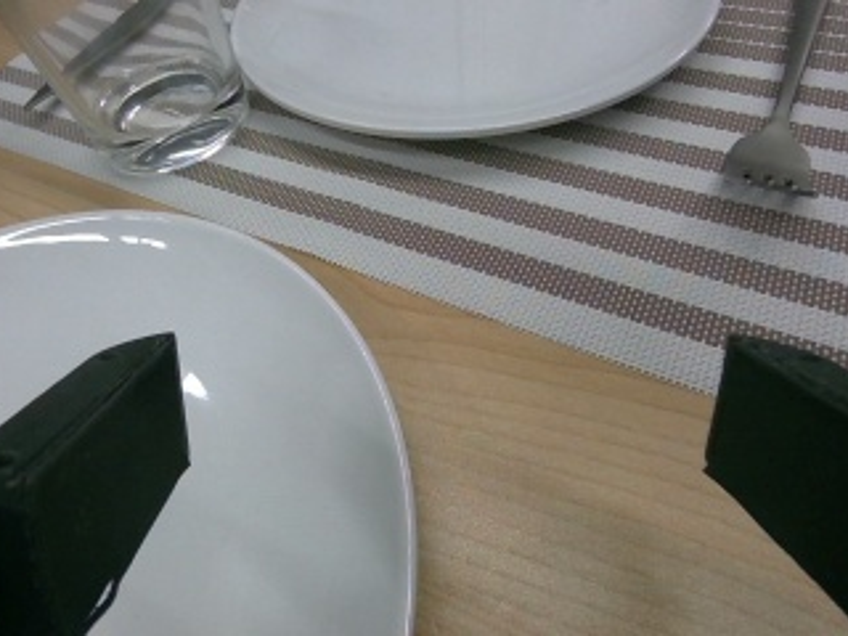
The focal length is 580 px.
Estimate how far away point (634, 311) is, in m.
0.16
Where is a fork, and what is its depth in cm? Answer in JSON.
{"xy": [767, 160], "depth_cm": 18.4}
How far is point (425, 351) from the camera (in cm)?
16.3
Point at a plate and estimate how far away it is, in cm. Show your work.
Location: (430, 70)
Edge pixels: (245, 68), (669, 68)
Span in pixels = 669 - 245 = 424 px
Real span ≈ 15.7 cm
Distance = focal length · real span / span in pixels = 580 · 15.7 / 424 = 21.5 cm
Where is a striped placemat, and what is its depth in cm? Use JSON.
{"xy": [573, 229], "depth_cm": 18.1}
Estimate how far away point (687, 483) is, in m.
0.13
